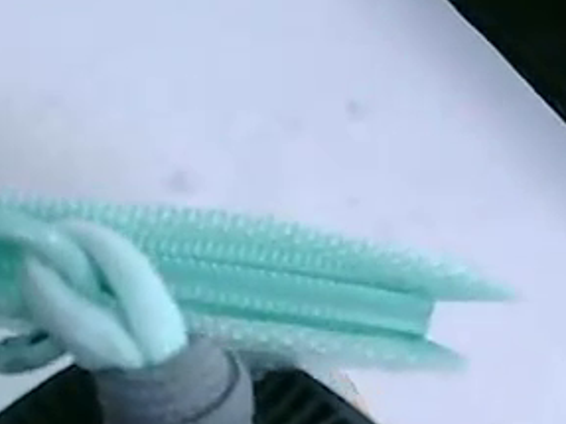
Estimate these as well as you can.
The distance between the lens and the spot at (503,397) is 399 millimetres.
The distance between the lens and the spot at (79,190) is 363 millimetres.
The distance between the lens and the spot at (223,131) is 410 millimetres.
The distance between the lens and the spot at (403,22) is 500 millimetres.
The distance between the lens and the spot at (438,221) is 436 millimetres.
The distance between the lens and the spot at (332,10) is 481 millimetres.
